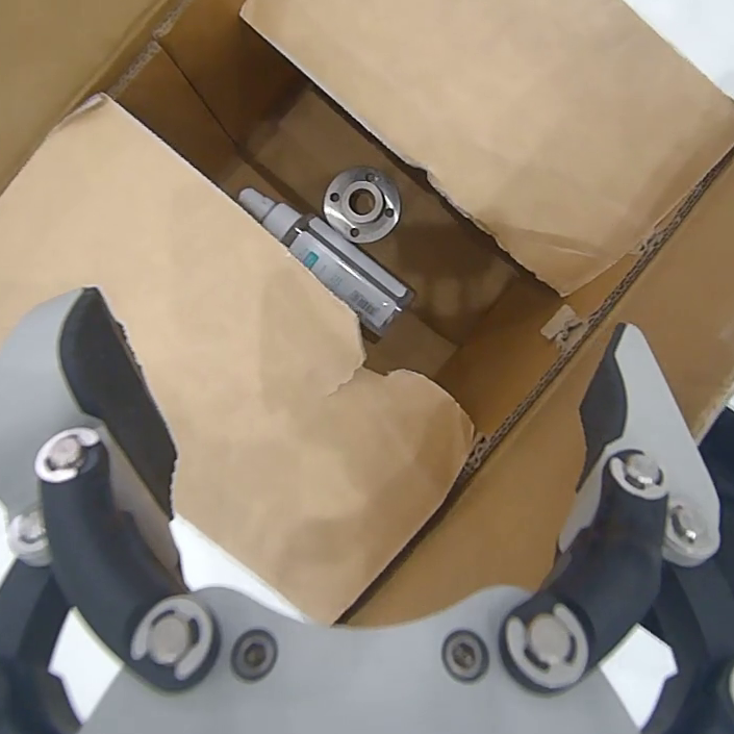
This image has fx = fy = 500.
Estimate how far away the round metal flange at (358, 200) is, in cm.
37.5
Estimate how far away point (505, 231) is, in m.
0.248
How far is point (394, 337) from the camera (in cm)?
37.5
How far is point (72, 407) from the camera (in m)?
0.086
